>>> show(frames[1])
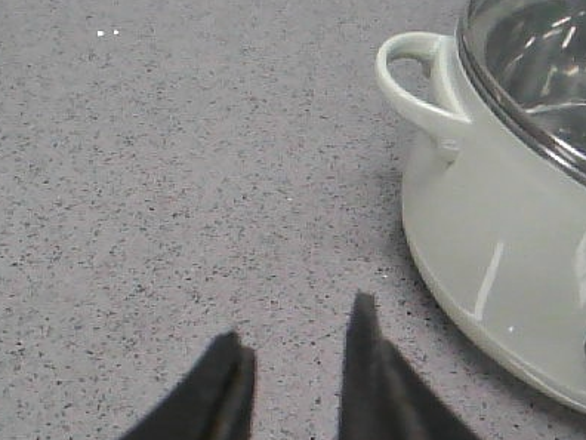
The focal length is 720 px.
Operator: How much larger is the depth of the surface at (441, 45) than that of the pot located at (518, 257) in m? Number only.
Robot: 0.049
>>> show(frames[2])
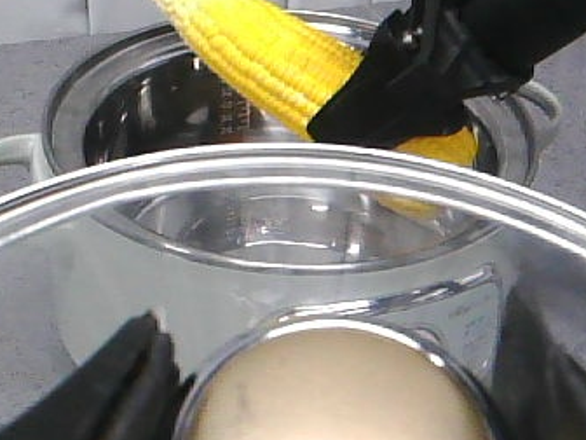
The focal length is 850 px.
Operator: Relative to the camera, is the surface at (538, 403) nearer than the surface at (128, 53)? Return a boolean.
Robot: true
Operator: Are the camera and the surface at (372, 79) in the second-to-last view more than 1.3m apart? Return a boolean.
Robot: false
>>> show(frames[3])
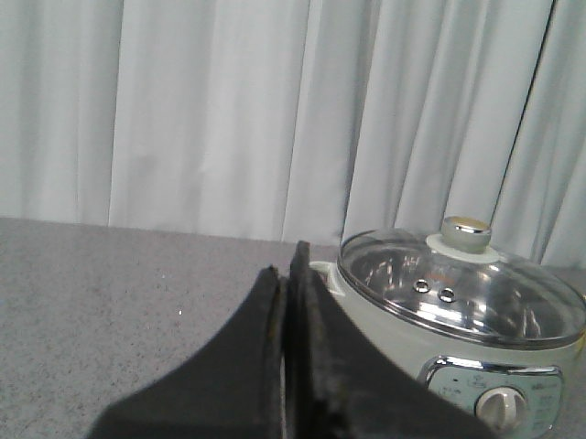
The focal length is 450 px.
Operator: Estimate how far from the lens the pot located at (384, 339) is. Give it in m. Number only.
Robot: 0.381
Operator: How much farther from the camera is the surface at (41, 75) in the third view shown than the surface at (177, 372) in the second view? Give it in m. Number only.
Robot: 0.616
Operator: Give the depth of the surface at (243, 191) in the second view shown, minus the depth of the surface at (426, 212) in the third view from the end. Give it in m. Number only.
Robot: -0.154
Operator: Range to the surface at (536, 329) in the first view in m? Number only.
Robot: 0.311
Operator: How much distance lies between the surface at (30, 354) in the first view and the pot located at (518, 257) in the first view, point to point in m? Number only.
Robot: 0.228
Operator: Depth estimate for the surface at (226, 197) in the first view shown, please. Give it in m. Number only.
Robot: 0.438
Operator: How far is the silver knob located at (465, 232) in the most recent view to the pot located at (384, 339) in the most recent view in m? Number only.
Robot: 0.131
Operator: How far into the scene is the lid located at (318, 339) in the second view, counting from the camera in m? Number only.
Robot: 0.113
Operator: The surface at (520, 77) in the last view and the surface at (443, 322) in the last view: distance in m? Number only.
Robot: 0.603
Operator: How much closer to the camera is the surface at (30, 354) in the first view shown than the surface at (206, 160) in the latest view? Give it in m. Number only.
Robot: 0.453
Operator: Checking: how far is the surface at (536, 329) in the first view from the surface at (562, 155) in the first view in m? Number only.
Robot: 0.082
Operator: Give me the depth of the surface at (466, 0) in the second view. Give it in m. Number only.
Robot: 0.328
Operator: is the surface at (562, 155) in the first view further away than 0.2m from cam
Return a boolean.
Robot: true
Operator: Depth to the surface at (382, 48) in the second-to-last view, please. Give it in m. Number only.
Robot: 0.347
